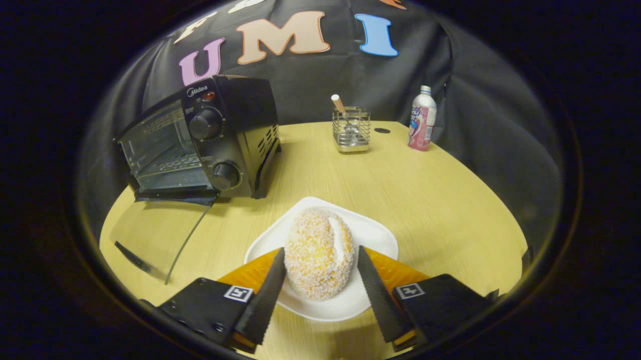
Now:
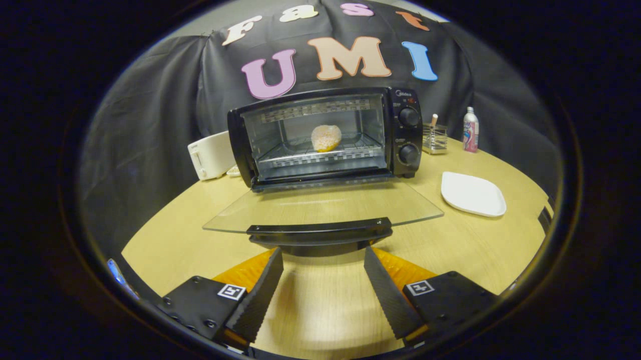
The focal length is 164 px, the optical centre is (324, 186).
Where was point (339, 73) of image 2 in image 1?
[263, 54]
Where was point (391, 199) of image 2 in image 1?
[206, 231]
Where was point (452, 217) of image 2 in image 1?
hidden
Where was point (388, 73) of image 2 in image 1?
[326, 48]
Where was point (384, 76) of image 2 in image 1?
[320, 52]
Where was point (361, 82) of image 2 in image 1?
[287, 60]
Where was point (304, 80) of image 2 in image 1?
[229, 66]
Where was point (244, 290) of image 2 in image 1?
on the gripper
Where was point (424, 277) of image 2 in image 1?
on the gripper
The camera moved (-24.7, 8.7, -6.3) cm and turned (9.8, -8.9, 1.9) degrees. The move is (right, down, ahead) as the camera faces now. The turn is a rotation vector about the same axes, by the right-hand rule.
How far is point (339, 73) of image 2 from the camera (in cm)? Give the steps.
Same point in image 1: (263, 54)
Lens distortion: too large to triangulate
Depth ≈ 56.4 cm
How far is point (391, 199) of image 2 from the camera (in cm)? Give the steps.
Same point in image 1: (206, 231)
Lens distortion: too large to triangulate
Depth ≈ 24.6 cm
